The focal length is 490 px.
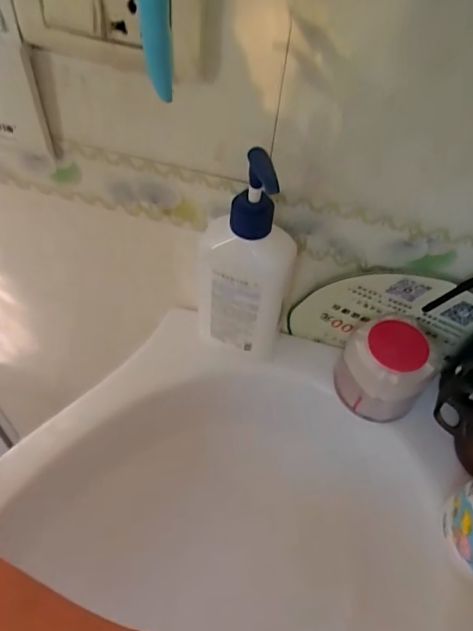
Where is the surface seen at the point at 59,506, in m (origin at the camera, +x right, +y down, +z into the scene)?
(-0.151, 0.162, 0.414)

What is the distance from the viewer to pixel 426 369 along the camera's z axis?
0.39 m

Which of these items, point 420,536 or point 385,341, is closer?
point 385,341

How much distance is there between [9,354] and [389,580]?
546mm

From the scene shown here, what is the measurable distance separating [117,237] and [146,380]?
135 mm

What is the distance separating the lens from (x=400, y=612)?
0.46 meters

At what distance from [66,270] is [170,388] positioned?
17.3cm

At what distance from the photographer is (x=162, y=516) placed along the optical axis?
17.74 inches

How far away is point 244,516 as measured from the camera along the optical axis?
0.47 m

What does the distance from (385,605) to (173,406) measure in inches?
10.86

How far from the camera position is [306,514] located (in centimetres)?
46.9

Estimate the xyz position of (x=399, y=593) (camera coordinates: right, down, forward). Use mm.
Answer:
(153, 261, 457)

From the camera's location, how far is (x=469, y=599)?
431 mm

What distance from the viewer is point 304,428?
1.509 feet

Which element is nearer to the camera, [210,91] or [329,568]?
[210,91]

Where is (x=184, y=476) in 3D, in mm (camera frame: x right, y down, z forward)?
(-48, 150, 454)

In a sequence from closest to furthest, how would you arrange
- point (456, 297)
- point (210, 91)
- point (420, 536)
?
point (210, 91), point (456, 297), point (420, 536)

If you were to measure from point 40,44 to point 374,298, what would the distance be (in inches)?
12.06

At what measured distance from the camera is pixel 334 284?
403 millimetres

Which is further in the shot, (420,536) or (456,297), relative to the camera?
(420,536)

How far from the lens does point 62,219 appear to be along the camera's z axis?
1.470ft

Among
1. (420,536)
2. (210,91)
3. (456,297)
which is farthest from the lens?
(420,536)

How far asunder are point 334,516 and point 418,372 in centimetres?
17.8
